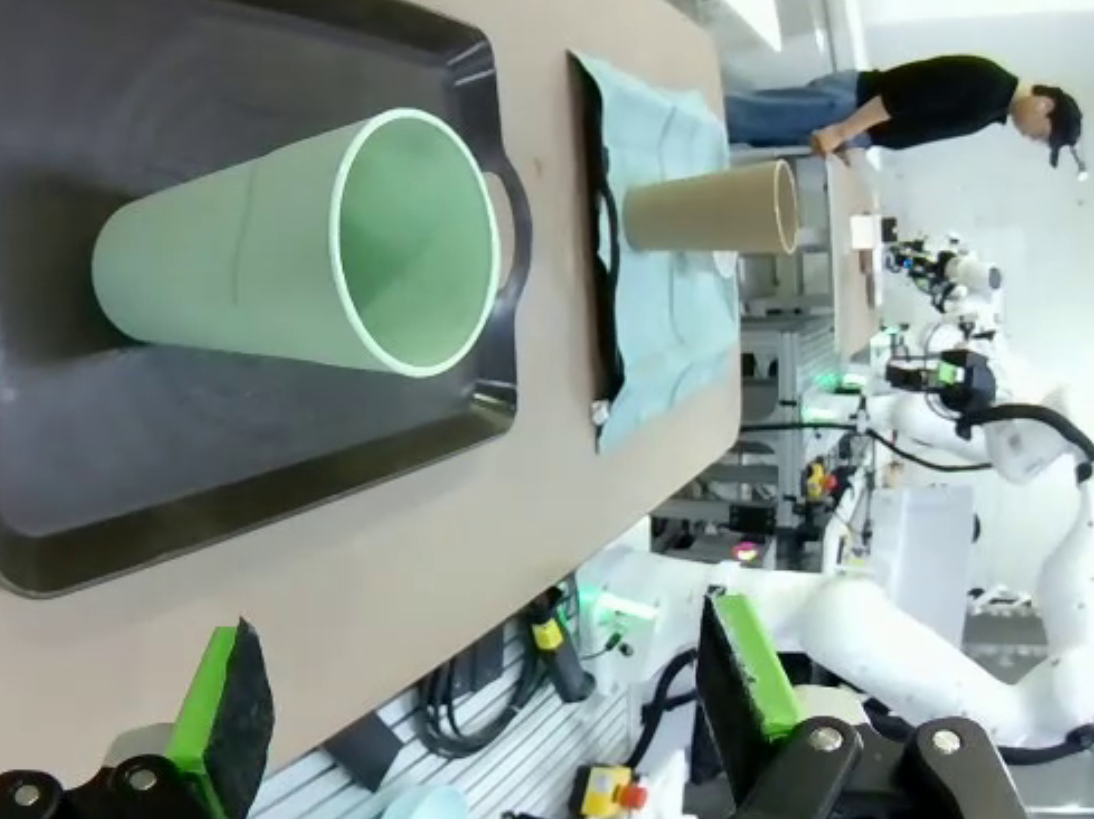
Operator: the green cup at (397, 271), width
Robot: 74 millimeters
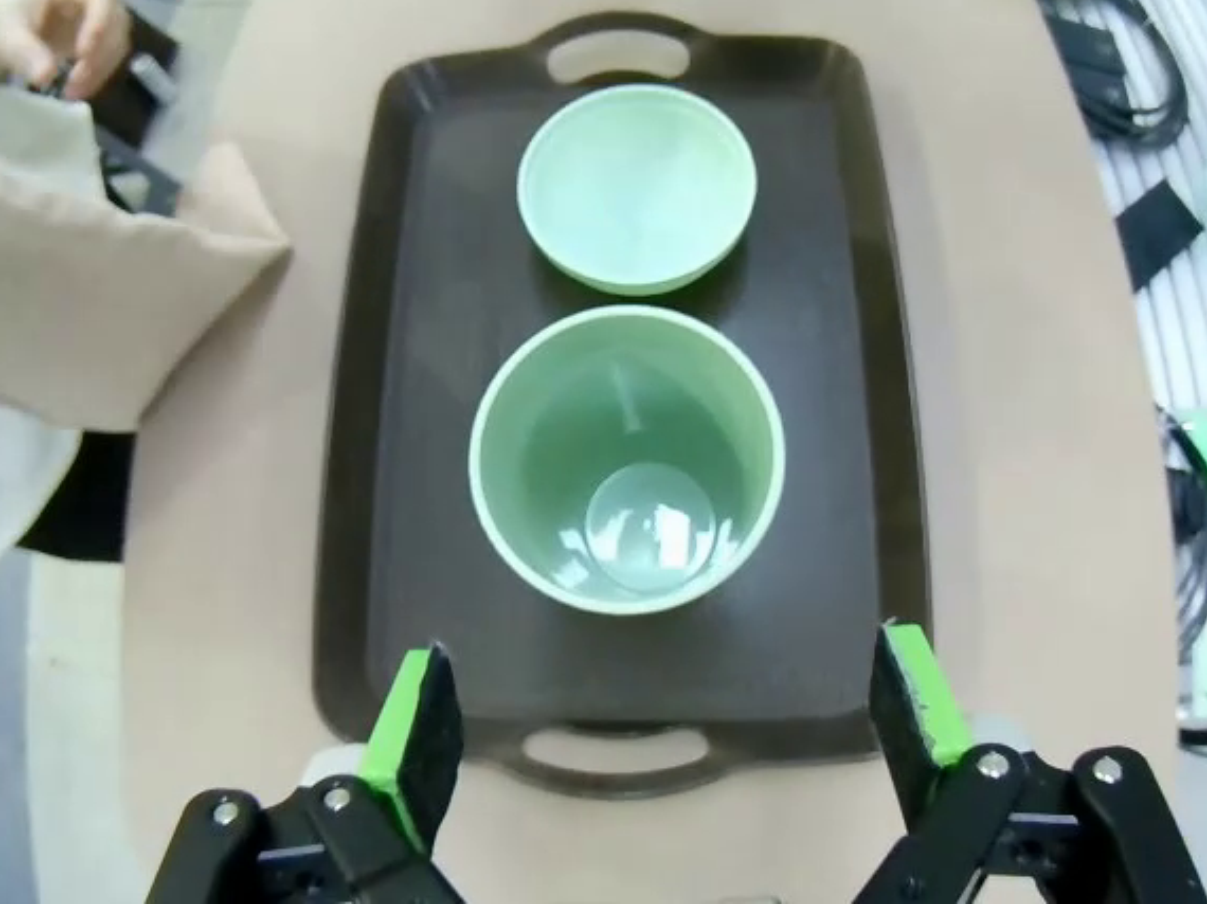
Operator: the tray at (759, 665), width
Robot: 284 millimeters
